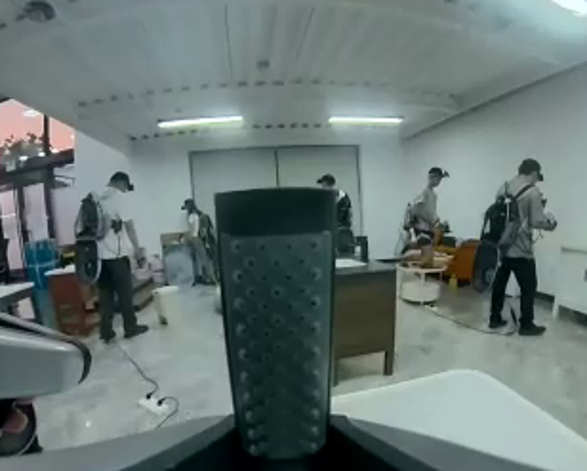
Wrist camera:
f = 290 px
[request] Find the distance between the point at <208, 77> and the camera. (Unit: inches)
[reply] Around 131.6 in
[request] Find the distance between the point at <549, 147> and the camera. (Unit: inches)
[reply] Around 107.9 in
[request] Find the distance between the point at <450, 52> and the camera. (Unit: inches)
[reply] Around 109.4 in
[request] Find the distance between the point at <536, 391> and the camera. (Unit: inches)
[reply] Around 53.0 in
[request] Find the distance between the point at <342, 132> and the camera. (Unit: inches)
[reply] Around 223.0 in
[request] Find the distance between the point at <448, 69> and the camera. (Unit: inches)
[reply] Around 125.7 in
